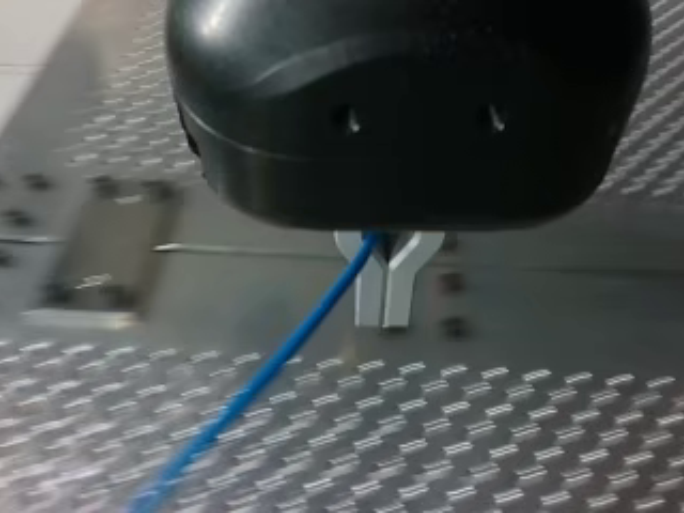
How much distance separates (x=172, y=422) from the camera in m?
0.285

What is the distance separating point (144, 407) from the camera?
0.289 m

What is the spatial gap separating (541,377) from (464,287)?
0.205 feet

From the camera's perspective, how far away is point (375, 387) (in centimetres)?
30.2

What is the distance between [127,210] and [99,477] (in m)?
0.157

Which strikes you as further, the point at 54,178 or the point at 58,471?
the point at 54,178

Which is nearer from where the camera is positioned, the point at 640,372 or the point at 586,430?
the point at 586,430

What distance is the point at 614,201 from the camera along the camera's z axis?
0.398 metres

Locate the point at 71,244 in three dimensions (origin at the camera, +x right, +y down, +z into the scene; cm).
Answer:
(-14.4, -0.6, 34.7)

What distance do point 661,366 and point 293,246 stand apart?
0.646ft

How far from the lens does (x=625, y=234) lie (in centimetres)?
37.9

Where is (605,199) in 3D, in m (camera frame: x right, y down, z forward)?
(0.160, -0.034, 0.399)

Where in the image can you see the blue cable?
(272, 370)

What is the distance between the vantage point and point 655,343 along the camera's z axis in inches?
12.91

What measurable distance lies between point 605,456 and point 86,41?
0.448 m

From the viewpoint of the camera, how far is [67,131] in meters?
0.420

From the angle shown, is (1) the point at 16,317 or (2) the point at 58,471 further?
(1) the point at 16,317

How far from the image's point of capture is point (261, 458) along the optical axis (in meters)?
0.276
